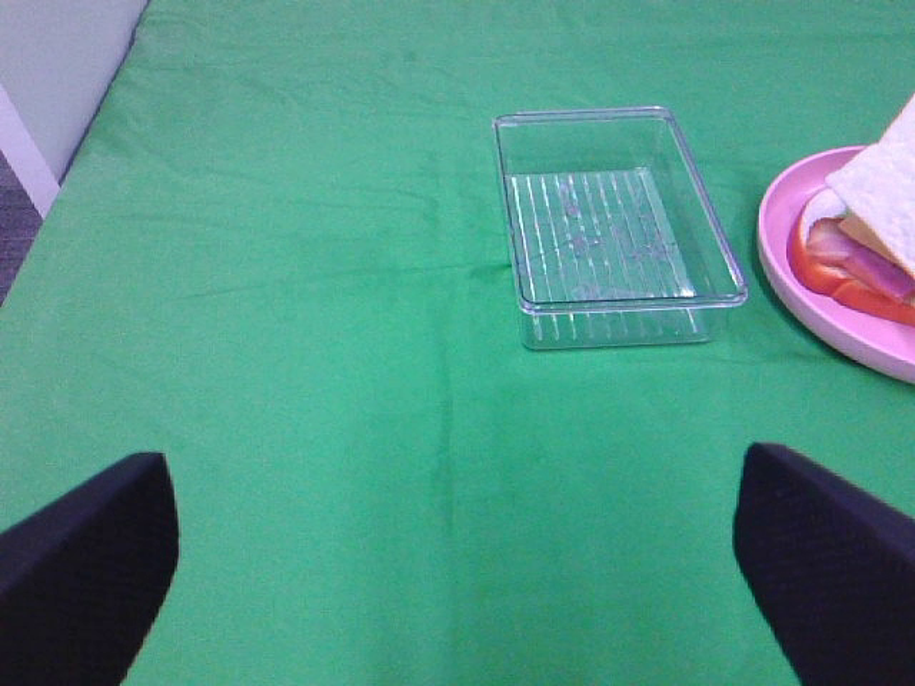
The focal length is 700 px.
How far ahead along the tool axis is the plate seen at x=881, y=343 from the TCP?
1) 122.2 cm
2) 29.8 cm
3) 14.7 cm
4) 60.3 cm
2) 29.8 cm
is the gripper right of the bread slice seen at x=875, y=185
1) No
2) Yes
1) No
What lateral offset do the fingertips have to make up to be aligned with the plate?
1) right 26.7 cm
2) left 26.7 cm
1) right 26.7 cm
